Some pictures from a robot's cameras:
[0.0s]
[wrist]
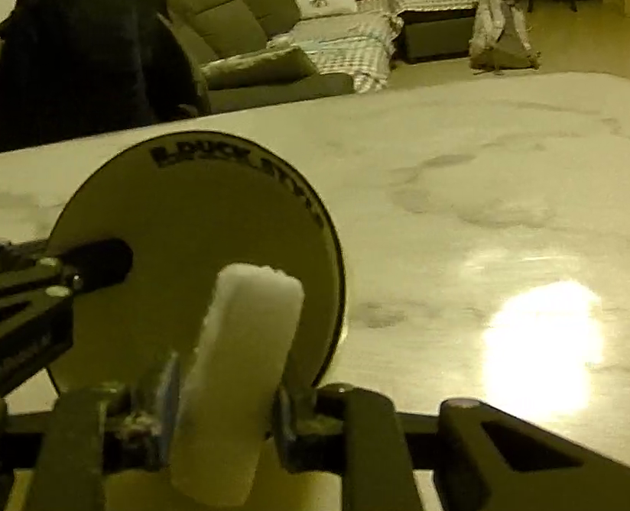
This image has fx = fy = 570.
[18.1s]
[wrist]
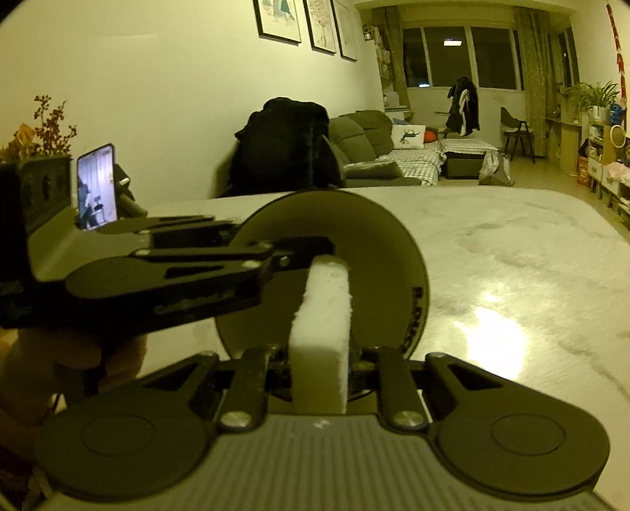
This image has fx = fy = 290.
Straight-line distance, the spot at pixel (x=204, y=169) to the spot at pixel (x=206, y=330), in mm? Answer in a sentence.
From the spot at pixel (x=204, y=169) to the spot at pixel (x=206, y=330) it is 1059 mm.

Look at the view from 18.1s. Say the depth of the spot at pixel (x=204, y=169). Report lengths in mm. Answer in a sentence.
The distance from the camera to the spot at pixel (x=204, y=169) is 1115 mm.

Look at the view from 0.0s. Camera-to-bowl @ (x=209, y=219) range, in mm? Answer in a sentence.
The camera sees the bowl @ (x=209, y=219) at a depth of 154 mm.

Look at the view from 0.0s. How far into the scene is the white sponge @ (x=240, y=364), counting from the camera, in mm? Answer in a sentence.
Measured from the camera, the white sponge @ (x=240, y=364) is 106 mm away.

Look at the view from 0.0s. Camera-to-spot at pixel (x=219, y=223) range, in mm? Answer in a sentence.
The spot at pixel (x=219, y=223) sits 154 mm from the camera.

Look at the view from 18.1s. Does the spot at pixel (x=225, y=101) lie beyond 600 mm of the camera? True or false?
true

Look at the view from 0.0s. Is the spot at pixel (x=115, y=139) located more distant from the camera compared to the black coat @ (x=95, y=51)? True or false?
false

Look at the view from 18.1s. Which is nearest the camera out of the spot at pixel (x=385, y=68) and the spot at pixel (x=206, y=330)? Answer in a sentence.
In the depth comparison of the spot at pixel (x=385, y=68) and the spot at pixel (x=206, y=330), the closer one is the spot at pixel (x=206, y=330).

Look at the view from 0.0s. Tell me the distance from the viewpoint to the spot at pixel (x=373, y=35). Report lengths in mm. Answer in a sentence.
By my estimate, the spot at pixel (x=373, y=35) is 2262 mm from the camera.

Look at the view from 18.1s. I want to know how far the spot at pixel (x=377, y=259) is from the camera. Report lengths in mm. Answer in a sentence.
The picture puts the spot at pixel (x=377, y=259) at a depth of 148 mm.

